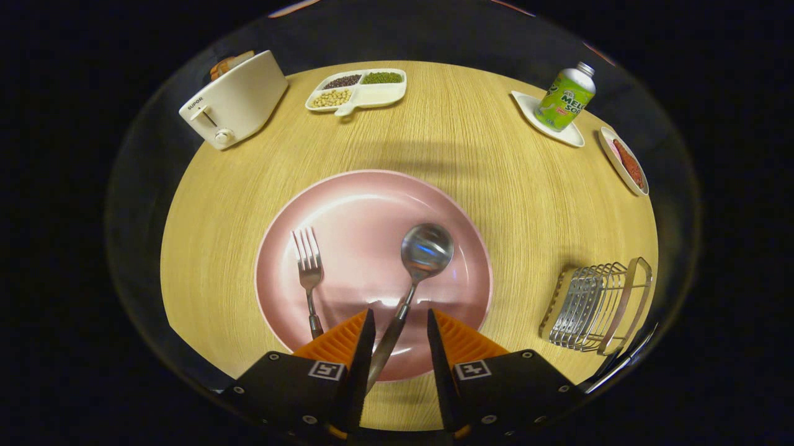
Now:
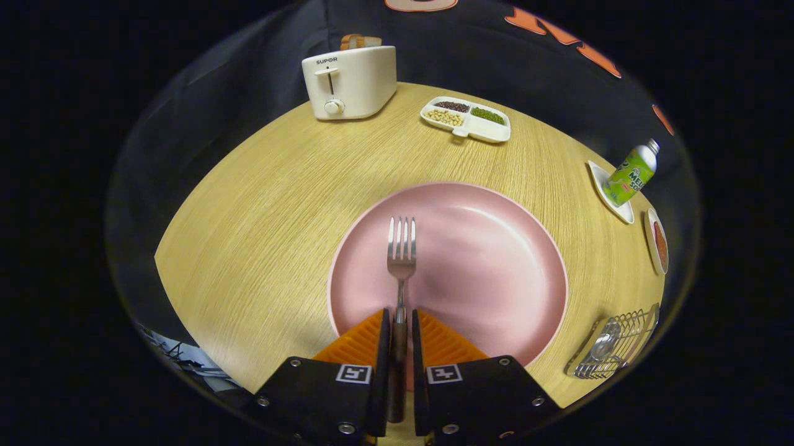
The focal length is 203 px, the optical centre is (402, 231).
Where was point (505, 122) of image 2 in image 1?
[401, 79]
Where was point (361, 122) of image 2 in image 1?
[256, 137]
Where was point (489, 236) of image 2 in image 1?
[390, 219]
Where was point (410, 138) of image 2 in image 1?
[299, 135]
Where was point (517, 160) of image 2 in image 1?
[417, 114]
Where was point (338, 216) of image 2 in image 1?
[257, 244]
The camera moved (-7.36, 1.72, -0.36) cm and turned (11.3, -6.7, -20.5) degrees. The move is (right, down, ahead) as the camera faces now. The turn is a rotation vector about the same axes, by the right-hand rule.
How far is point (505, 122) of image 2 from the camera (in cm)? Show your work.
Match in image 1: (401, 79)
Lens distortion: too large to triangulate
Estimated depth ≈ 30.0 cm
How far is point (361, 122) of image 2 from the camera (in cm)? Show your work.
Match in image 1: (256, 137)
Lens distortion: too large to triangulate
Estimated depth ≈ 30.0 cm
